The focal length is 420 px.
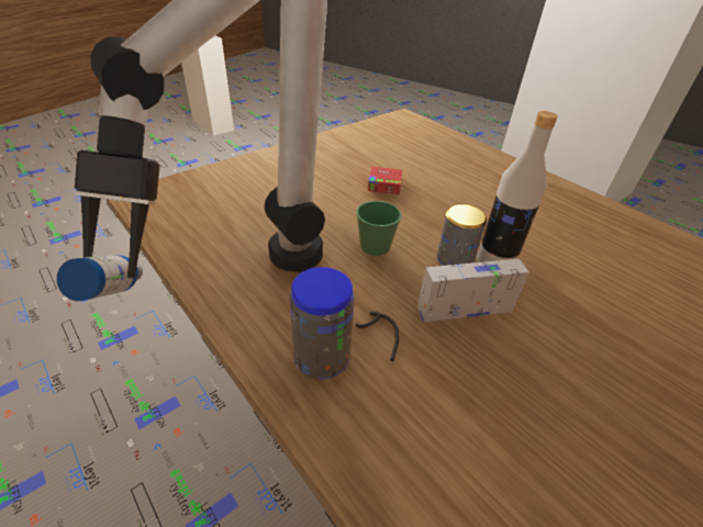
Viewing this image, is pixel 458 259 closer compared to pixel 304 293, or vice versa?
pixel 304 293

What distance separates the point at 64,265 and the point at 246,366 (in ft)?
0.926

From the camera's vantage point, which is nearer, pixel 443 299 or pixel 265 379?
pixel 265 379

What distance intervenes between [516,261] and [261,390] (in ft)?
1.495

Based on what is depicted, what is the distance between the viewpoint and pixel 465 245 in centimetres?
77.4

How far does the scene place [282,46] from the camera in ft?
1.914

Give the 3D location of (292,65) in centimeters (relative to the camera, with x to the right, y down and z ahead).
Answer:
(-8.3, -27.9, 58.8)

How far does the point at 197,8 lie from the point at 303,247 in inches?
15.91

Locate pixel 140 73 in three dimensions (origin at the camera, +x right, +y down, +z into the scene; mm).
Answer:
(-295, -266, 583)

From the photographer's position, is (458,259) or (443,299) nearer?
(443,299)

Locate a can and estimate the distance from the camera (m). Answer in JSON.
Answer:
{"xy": [460, 235], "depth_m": 0.762}

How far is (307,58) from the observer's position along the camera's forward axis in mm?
583

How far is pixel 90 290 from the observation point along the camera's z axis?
56.3cm

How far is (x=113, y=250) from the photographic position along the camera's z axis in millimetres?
1757

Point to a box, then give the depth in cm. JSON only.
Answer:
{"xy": [470, 289], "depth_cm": 68.1}

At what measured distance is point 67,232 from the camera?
6.029ft

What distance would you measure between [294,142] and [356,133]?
68.3 centimetres

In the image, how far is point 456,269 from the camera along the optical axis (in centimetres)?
67.7

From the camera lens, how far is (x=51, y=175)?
2195 mm
